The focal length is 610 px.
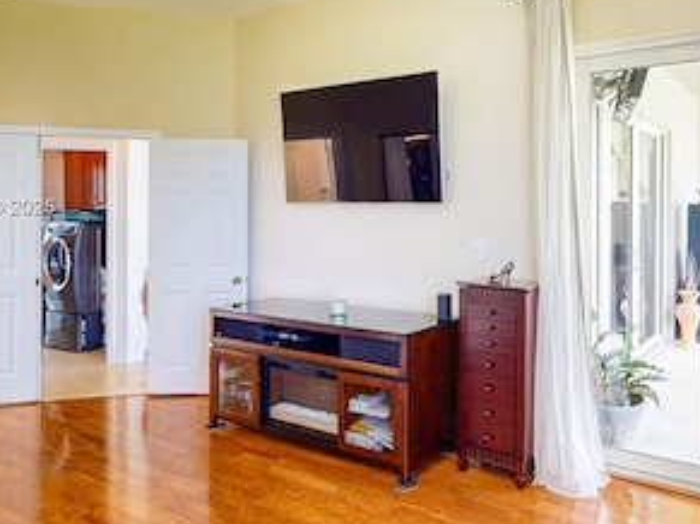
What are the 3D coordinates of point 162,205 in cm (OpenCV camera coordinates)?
(-132, -45, 514)

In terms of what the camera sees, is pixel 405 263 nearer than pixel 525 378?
No

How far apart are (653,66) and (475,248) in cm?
145

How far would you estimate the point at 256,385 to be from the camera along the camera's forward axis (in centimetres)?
422

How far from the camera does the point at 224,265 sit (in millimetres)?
5117

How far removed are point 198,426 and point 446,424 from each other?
5.90 ft

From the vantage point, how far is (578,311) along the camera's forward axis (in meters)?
3.03

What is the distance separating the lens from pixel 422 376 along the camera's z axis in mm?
3414

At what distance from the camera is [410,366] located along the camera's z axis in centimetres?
335

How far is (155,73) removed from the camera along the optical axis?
17.3 ft

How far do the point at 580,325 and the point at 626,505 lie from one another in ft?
2.91

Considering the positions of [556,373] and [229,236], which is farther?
[229,236]

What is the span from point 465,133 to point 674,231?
53.4 inches

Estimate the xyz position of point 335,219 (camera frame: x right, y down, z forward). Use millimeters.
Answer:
(-61, -303, 4454)

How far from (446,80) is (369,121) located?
1.94 feet

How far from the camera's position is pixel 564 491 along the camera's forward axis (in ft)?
9.97

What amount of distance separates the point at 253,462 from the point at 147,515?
675mm

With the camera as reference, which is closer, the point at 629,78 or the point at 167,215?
the point at 629,78

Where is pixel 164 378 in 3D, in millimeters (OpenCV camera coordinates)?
(-1296, 852, 5291)

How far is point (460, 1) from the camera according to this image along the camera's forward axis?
3.52m

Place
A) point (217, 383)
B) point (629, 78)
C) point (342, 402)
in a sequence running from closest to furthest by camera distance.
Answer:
point (629, 78) < point (342, 402) < point (217, 383)

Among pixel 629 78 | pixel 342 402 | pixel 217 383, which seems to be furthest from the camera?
pixel 217 383

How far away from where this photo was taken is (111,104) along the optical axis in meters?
5.29
